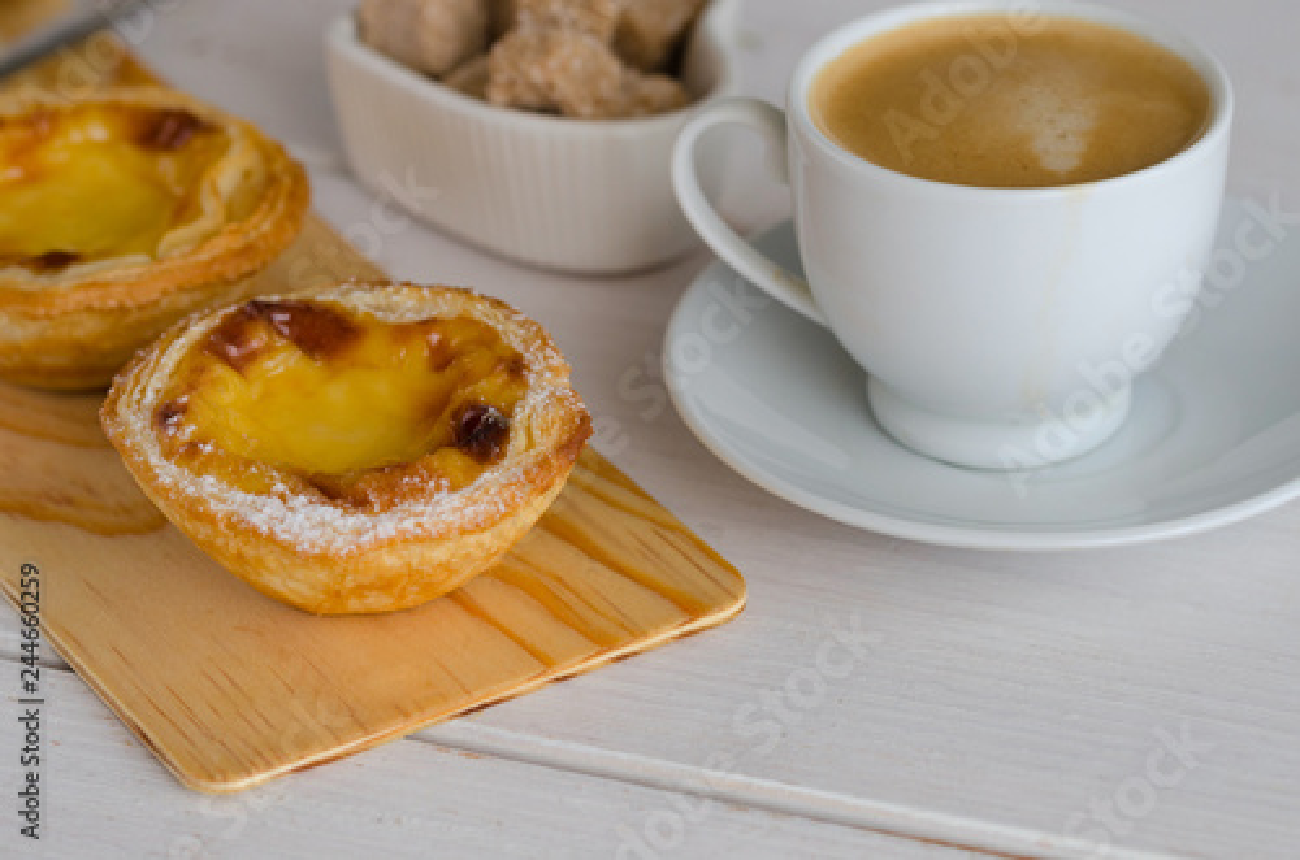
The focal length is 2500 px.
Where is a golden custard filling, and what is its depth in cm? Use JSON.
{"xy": [344, 401], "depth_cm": 40.4}
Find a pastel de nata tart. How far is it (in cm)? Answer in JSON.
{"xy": [352, 440], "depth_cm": 39.7}
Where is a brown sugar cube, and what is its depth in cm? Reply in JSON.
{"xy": [555, 74], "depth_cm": 46.7}
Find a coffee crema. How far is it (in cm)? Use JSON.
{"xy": [1012, 100], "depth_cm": 41.3}
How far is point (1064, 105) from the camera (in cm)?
41.2
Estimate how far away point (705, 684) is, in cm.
38.5
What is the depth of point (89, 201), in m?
0.457
